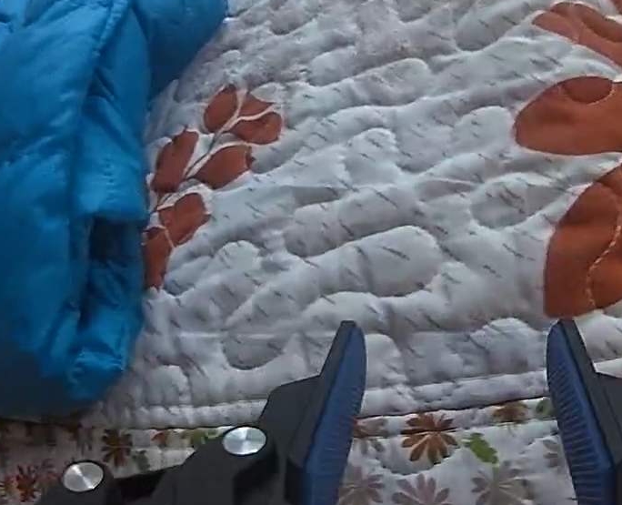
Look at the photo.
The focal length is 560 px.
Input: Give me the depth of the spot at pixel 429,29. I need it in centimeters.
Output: 18
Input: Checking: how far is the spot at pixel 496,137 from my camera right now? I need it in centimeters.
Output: 15
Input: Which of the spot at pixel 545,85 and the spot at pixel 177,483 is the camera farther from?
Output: spot at pixel 545,85
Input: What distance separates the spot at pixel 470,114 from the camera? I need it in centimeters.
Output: 16
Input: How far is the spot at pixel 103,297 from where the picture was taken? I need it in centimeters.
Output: 16
